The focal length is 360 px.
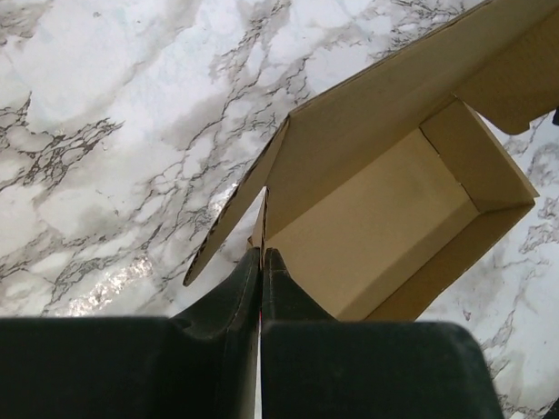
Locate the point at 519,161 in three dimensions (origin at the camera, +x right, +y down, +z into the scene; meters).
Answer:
(0.221, -0.044, 0.326)

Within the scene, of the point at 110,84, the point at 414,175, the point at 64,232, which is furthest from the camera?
the point at 414,175

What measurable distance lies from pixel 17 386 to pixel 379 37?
339 millimetres

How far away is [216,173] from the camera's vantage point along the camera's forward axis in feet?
0.828

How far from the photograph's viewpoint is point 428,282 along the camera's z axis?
261mm

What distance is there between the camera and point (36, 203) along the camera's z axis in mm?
220

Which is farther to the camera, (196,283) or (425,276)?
(425,276)

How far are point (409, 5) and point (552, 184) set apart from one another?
8.36 inches

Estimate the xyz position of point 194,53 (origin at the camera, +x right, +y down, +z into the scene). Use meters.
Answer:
(-0.062, -0.115, 0.262)

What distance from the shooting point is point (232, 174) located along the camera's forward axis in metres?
0.255

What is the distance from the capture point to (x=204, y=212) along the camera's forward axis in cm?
24.6

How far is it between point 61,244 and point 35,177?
45mm

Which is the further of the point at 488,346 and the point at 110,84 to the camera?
the point at 488,346

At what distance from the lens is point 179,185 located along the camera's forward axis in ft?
0.802

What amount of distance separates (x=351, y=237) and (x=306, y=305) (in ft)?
0.603

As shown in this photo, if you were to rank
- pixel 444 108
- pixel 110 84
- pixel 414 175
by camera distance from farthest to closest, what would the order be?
1. pixel 414 175
2. pixel 444 108
3. pixel 110 84

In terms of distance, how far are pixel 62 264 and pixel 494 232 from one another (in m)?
0.305

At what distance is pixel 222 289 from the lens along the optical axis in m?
0.099

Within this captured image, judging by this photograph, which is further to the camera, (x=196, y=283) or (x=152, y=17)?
(x=152, y=17)

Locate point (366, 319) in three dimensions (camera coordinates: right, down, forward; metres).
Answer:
(0.064, 0.081, 0.260)

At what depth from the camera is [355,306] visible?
0.260m

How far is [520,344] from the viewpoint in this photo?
29.6 cm

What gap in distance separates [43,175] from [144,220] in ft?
0.224
